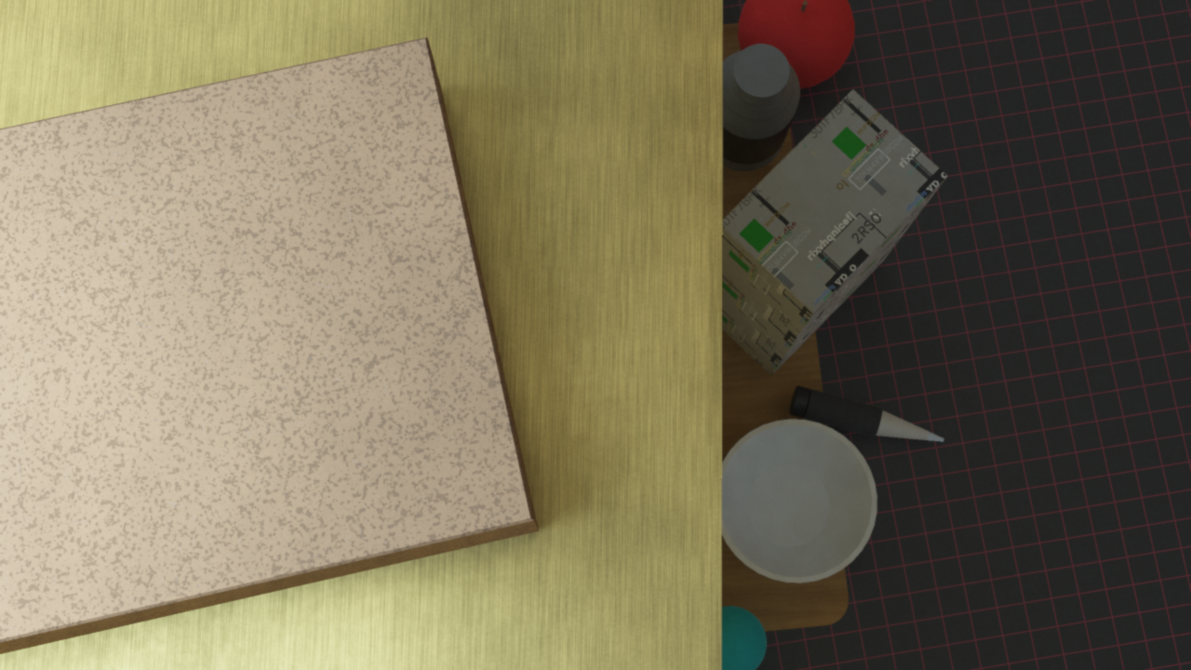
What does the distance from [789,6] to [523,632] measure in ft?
1.74

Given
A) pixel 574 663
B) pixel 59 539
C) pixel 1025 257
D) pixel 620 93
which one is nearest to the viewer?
pixel 59 539

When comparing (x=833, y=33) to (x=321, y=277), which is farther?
(x=833, y=33)

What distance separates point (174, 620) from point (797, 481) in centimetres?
50.1

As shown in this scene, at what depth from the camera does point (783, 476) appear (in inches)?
36.36

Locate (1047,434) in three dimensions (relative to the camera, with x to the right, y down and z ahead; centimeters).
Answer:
(26.1, 5.7, 93.3)

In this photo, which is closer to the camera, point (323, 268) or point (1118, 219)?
point (323, 268)

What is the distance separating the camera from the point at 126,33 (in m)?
0.52

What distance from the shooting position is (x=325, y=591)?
0.48 m

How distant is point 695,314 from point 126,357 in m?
0.17

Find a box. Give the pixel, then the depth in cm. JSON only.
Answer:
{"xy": [819, 228], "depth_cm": 76.8}

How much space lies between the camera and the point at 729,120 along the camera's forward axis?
2.916 ft

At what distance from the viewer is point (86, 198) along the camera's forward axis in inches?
18.21

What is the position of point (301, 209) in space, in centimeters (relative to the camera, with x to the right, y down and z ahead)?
(-8.4, -3.6, 46.2)

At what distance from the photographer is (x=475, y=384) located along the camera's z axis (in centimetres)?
45.3

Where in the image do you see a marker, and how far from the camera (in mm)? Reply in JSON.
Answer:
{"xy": [853, 416], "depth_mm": 917}

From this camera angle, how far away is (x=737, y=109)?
2.891 feet

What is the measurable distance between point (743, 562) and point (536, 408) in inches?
16.18

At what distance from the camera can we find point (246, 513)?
44.6cm
